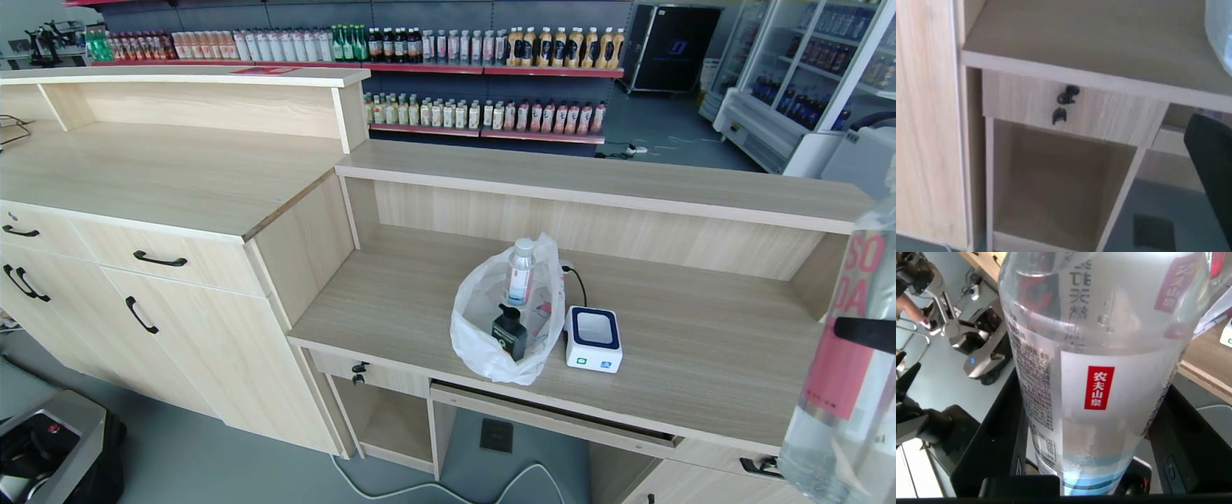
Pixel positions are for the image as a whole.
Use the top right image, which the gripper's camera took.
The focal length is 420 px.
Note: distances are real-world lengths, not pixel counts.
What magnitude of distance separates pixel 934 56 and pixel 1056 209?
0.601 meters

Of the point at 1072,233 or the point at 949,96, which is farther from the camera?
the point at 1072,233

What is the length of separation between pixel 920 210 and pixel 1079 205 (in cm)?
41.8

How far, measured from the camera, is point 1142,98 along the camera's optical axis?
0.676 m

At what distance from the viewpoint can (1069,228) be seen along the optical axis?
1.083m

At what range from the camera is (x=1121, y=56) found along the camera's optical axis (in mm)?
679

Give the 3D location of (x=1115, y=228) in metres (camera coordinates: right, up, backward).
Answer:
(0.142, -0.295, -1.234)

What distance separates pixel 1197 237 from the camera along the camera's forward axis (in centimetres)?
126.2

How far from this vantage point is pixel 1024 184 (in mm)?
1144

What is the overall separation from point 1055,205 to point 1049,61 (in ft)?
1.862

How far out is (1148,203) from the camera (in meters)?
1.306

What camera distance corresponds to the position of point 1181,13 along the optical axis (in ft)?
2.566

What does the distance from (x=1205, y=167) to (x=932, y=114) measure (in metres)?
0.667

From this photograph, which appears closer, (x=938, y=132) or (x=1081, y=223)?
(x=938, y=132)

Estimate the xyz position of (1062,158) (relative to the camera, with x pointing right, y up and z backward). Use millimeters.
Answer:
(-9, -95, -1222)

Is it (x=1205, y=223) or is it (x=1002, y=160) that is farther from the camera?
(x=1205, y=223)

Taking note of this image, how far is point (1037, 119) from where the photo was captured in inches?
28.58

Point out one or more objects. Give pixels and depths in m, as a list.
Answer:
- small drawer [1067,110]: 0.708 m
- open cubby [1055,199]: 1.133 m
